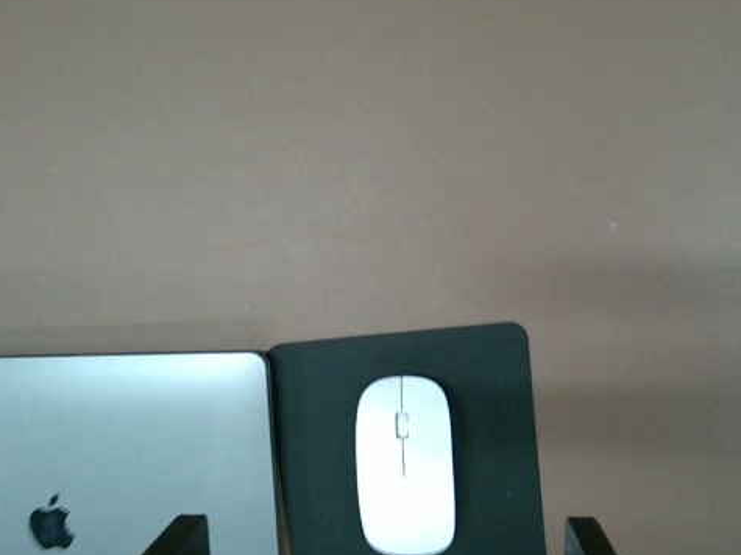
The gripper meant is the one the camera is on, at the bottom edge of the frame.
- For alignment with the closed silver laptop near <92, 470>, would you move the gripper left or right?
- Left.
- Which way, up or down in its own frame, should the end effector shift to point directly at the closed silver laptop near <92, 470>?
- Down.
